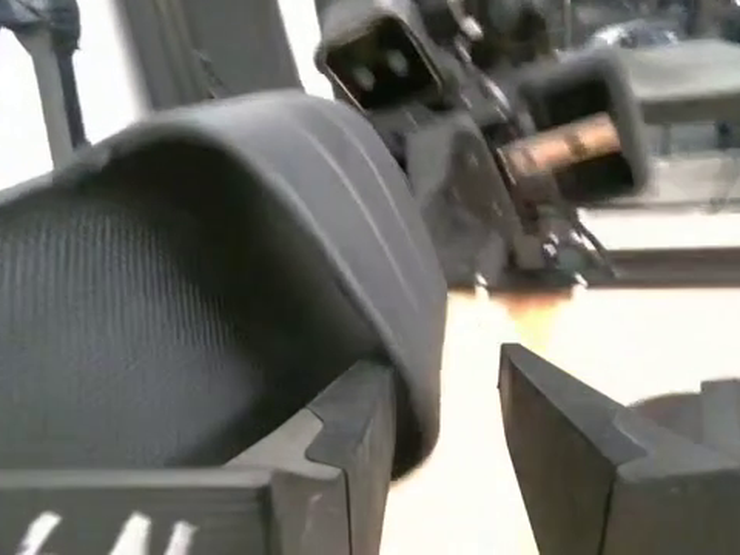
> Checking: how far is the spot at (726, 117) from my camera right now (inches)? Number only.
29.0
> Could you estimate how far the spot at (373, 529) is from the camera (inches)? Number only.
3.0
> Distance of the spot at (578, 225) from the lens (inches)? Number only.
24.0
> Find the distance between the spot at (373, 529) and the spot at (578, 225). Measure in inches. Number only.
23.8
